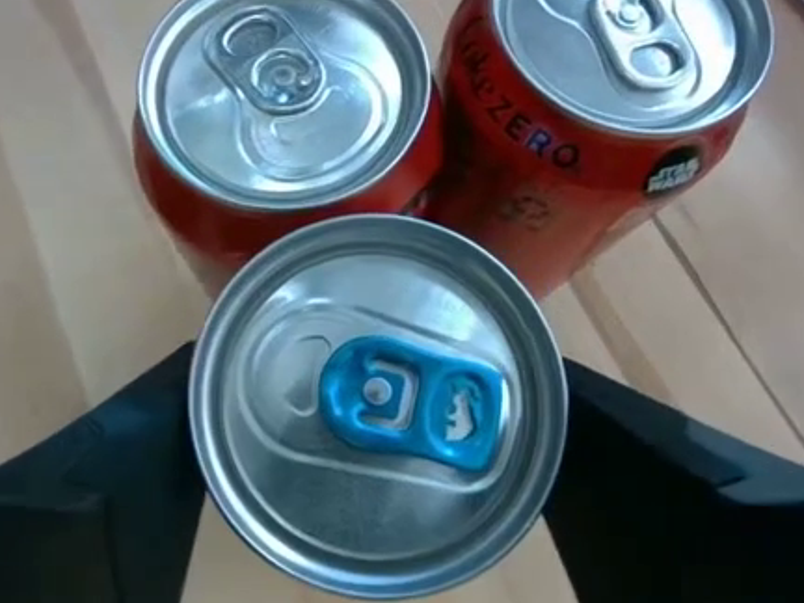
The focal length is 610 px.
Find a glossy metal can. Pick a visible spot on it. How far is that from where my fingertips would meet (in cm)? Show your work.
Where the fingertips would meet: pixel (380, 375), depth ≈ 10.9 cm
Glossy metal can: pixel (289, 129), depth ≈ 10.9 cm
Forward = object depth − fingertip depth = 10.9 − 10.9 = 0.0 cm
Right of the fingertips ≈ -1.6 cm
Down from the fingertips ≈ -4.4 cm
Straight-line distance = √(forward² + right² + down²) = √(0.0² + (-1.6)² + (-4.4)²) = 4.7 cm
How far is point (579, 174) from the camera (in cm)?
11.8
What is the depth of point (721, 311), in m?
0.223
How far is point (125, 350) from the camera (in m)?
0.218
